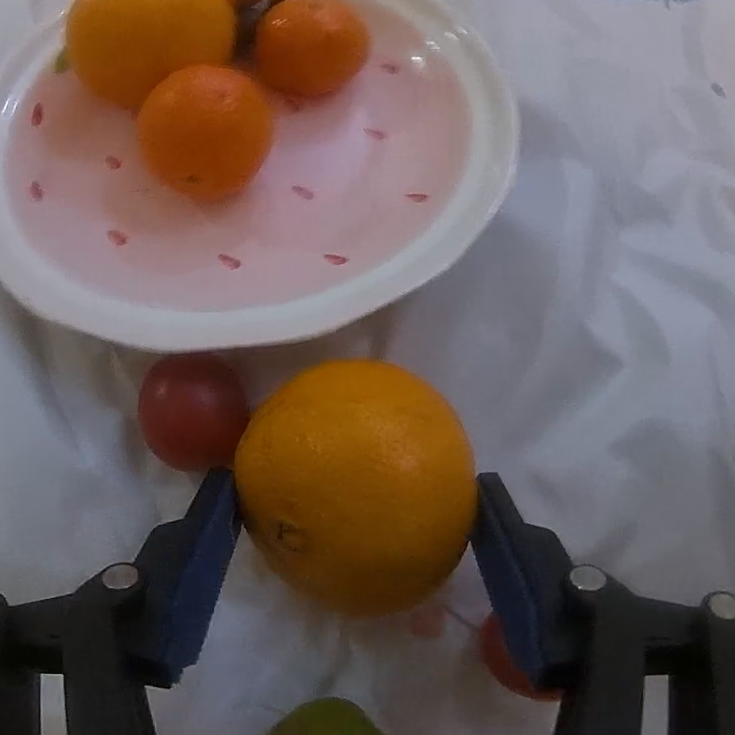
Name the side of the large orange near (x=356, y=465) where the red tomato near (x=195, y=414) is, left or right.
left
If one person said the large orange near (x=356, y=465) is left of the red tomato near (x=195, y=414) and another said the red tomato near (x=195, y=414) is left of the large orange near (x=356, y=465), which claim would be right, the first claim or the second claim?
the second claim
